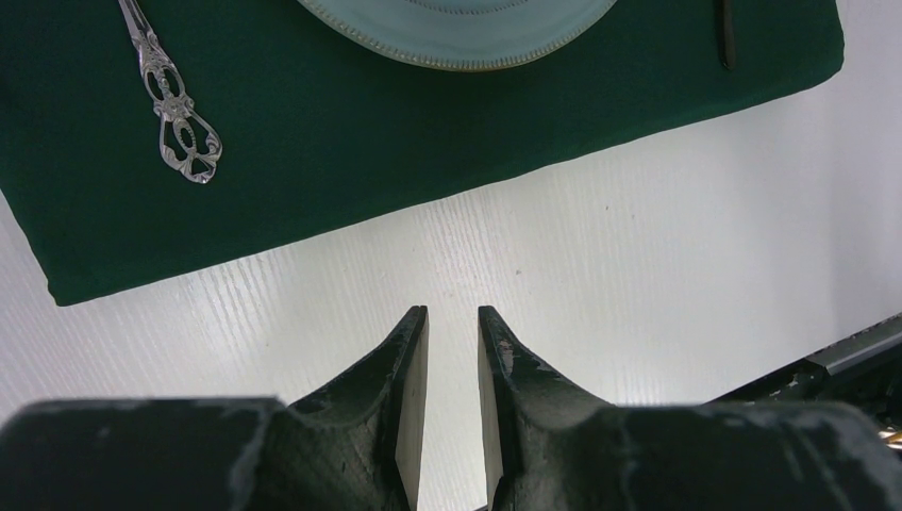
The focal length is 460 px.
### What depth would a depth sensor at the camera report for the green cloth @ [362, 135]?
22.8 cm

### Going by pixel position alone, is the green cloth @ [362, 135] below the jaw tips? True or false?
False

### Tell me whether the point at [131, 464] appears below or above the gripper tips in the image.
Below

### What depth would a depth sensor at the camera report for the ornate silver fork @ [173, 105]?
20.3 cm

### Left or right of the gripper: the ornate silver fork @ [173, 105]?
Left

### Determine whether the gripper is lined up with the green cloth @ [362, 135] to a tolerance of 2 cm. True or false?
False

